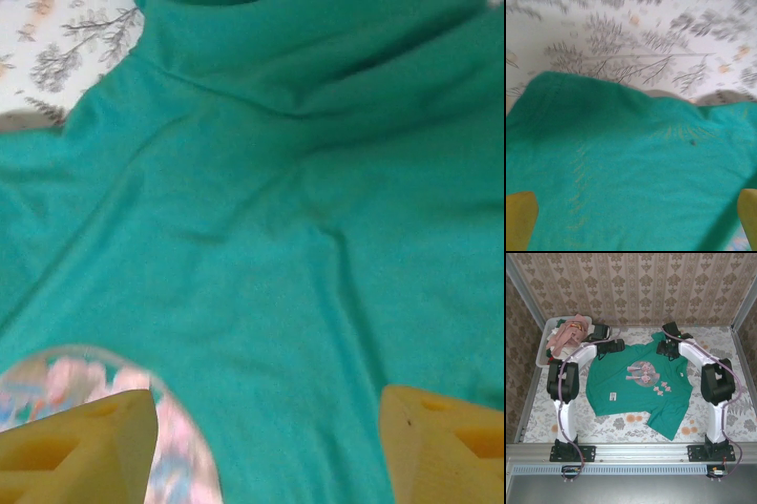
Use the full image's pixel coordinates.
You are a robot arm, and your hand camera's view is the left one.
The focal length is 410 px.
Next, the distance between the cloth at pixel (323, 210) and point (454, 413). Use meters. Roughly 0.109 m.
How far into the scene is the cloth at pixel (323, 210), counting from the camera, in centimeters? 17.2 cm or so.
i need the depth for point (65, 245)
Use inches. 8.0 in.
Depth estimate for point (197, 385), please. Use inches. 7.3 in or so.
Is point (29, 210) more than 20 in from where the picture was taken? no
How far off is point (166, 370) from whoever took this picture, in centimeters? 18.9 cm.
